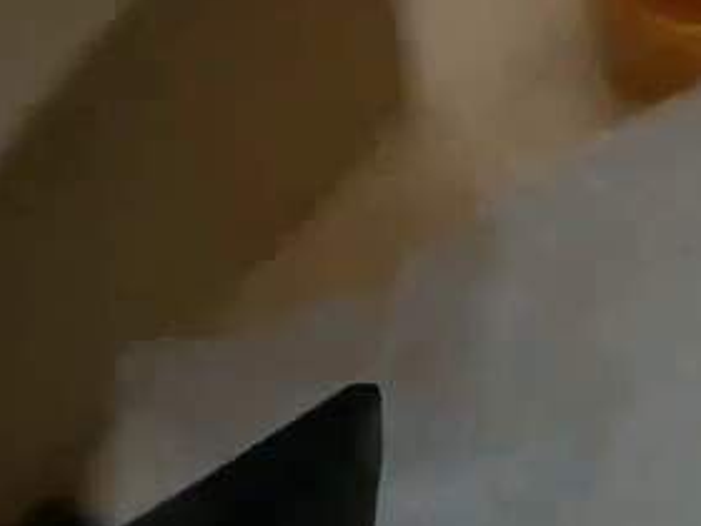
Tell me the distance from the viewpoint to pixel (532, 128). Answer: 0.36 m
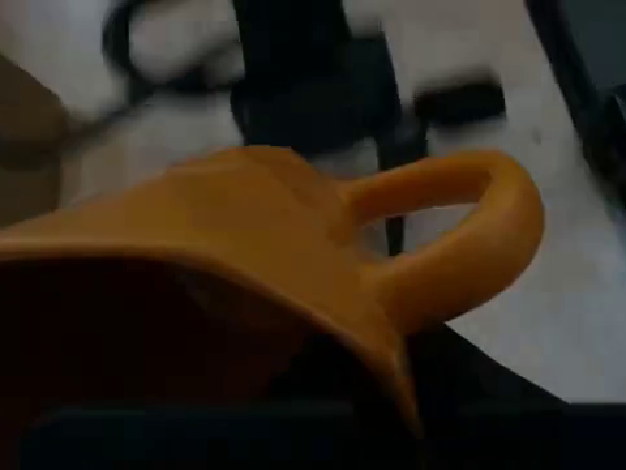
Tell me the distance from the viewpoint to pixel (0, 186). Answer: 0.32 m
